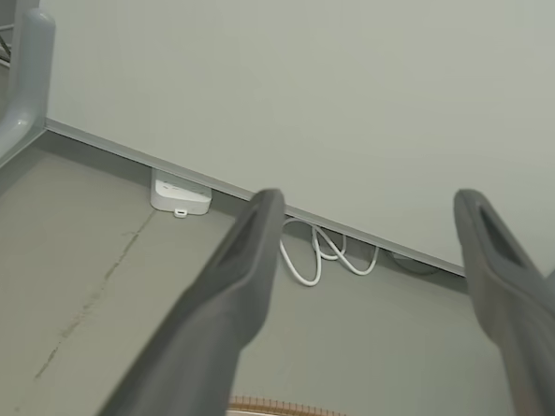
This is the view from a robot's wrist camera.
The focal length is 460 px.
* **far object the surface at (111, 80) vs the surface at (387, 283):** the surface at (387, 283)
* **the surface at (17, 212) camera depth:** 723 mm
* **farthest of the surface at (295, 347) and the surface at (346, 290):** the surface at (346, 290)
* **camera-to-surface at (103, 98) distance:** 728 mm
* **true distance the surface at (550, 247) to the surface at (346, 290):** 385 mm
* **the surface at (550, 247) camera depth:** 770 mm
